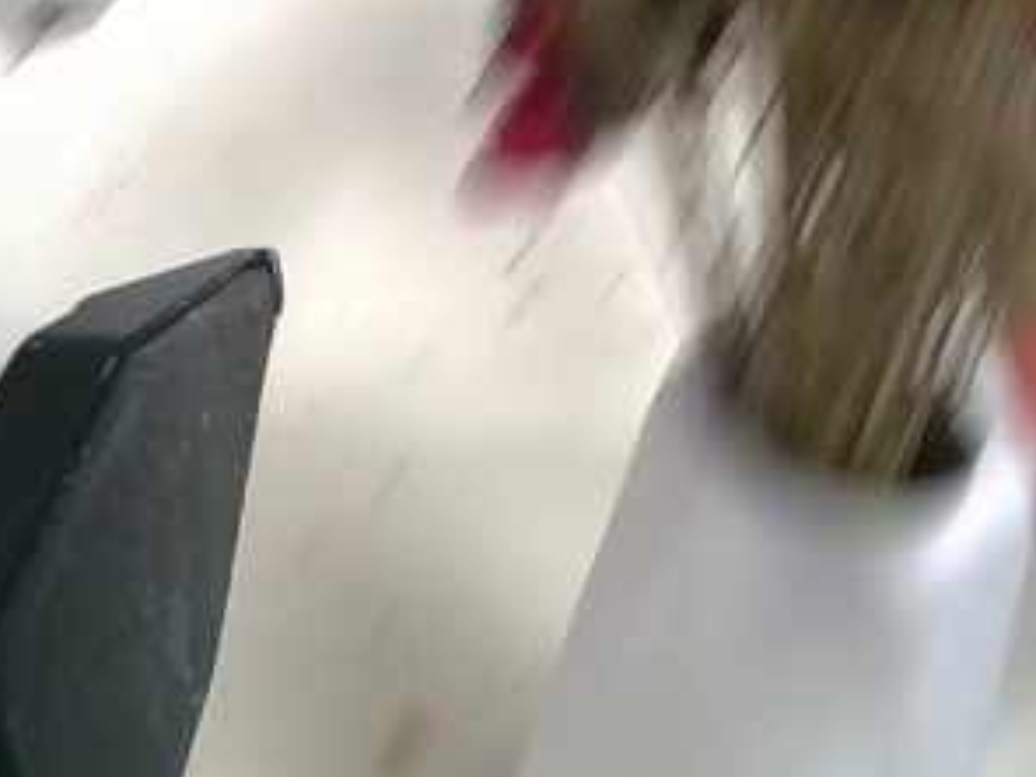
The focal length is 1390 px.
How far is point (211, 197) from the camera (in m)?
0.400
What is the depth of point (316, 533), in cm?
31.1
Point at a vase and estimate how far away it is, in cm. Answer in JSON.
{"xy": [754, 719], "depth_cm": 16.2}
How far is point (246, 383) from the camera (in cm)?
9.8
